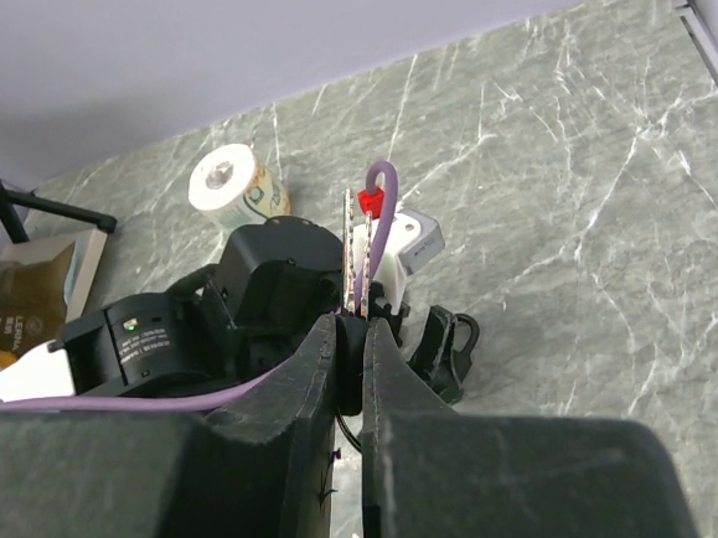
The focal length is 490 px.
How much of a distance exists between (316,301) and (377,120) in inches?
18.07

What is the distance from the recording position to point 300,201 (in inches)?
26.56

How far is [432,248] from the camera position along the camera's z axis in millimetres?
363

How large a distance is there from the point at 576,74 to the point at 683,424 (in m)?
0.421

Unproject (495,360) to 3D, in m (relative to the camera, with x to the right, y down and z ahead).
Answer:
(0.133, 0.089, 0.474)

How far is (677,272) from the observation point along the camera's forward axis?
1.461 ft

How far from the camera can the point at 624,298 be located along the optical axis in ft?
1.487

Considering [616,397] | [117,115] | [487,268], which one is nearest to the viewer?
[616,397]

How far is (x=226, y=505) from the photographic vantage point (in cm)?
4.1

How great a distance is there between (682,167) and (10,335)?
870 millimetres

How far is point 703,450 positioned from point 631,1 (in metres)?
0.549

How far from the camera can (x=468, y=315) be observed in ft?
1.630

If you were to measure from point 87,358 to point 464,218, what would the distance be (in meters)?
0.411

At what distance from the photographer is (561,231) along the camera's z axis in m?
0.509

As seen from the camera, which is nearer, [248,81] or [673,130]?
[673,130]

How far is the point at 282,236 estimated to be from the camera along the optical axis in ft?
0.940

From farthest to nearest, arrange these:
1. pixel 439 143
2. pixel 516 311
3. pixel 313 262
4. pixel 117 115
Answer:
pixel 117 115
pixel 439 143
pixel 516 311
pixel 313 262

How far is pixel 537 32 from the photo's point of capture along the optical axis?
0.650 m

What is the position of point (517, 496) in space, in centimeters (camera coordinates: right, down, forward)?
(1.0, 1.4, 3.0)

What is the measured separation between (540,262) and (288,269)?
322mm

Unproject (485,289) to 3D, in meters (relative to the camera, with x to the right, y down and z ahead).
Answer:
(0.133, 0.022, 0.512)

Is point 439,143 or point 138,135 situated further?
point 138,135
